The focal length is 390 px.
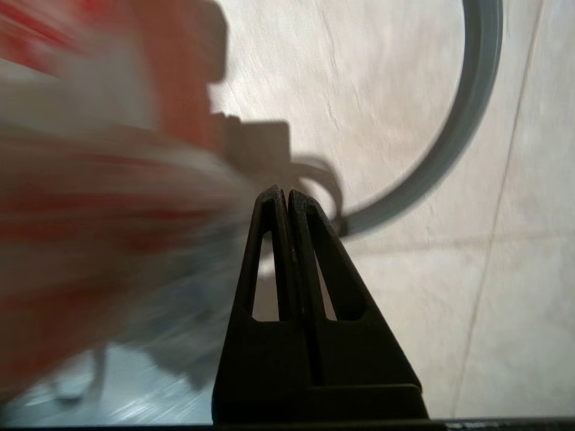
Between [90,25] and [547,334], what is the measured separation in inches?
19.57

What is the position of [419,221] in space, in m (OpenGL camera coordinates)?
(0.113, -0.005, -0.341)

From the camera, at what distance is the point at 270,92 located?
278 mm

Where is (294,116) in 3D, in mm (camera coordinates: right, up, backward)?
(5, 73, -288)

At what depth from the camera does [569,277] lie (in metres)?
0.402

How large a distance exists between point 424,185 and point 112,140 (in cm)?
24.3

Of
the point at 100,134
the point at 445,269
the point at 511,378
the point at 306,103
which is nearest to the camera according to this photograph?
the point at 100,134

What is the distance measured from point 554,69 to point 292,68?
212 millimetres

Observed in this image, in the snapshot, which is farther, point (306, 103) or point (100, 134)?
point (306, 103)

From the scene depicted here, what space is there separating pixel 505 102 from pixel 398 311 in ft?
0.656

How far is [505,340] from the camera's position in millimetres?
414

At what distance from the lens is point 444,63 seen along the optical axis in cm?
29.9

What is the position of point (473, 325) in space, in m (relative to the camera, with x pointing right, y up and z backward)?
(0.184, -0.109, -0.397)

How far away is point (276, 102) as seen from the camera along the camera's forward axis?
11.07 inches

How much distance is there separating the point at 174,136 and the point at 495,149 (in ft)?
0.854

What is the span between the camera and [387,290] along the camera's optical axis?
0.359 metres

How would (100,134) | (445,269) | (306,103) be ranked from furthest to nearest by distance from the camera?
1. (445,269)
2. (306,103)
3. (100,134)

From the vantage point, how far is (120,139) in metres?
0.232

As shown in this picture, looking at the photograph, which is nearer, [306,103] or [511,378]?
[306,103]

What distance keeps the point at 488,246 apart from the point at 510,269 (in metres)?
0.039

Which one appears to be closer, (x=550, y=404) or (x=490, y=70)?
(x=490, y=70)

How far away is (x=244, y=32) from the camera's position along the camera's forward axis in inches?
10.27

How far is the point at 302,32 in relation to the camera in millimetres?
269
